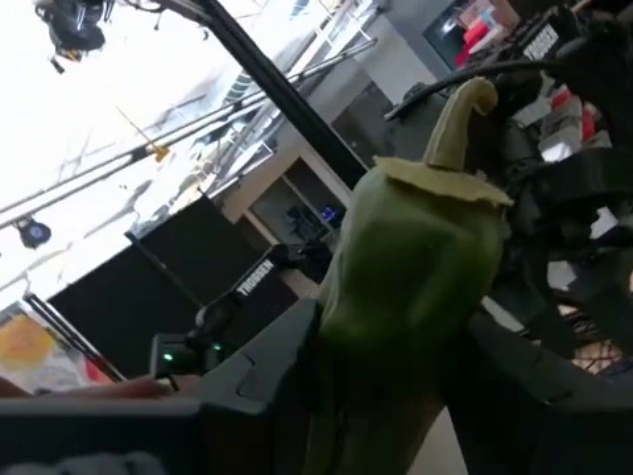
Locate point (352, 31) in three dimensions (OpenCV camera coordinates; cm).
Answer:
(40.0, -226.6, 467.4)

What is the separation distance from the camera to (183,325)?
2.056 m

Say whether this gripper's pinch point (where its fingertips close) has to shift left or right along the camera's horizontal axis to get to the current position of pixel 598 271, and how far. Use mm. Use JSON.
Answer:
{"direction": "right", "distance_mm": 205}

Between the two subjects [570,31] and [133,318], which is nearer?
[570,31]

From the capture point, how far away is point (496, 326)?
8.4 centimetres

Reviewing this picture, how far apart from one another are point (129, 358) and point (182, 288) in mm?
432

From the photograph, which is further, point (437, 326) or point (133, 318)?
point (133, 318)

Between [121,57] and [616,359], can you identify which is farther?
[121,57]

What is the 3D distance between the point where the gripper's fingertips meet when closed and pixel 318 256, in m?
0.806

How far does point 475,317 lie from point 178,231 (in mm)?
2338

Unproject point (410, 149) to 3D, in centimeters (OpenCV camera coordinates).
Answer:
(7.7, -7.1, 34.5)

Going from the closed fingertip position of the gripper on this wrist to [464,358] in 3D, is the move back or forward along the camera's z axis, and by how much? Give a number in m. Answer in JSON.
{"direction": "back", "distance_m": 0.027}

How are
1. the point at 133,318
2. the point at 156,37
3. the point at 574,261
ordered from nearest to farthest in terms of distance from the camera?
the point at 574,261, the point at 133,318, the point at 156,37

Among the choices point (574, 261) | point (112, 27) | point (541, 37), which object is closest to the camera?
point (574, 261)

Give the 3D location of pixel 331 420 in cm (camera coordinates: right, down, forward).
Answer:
(0.3, 3.9, 9.2)

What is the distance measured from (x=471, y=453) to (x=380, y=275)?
38mm

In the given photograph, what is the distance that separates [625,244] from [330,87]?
4963 millimetres

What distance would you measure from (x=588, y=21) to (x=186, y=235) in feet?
6.894

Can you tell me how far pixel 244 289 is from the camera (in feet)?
2.740

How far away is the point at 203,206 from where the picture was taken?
8.132ft

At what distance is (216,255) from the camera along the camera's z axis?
7.788ft

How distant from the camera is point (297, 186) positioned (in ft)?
16.149

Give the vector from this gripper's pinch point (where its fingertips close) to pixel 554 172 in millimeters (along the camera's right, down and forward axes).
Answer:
(162, -68, 200)

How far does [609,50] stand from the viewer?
0.503 meters

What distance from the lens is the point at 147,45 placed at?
3080 millimetres

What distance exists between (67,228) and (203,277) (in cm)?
165.3

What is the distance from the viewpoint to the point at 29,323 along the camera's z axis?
166.2 cm
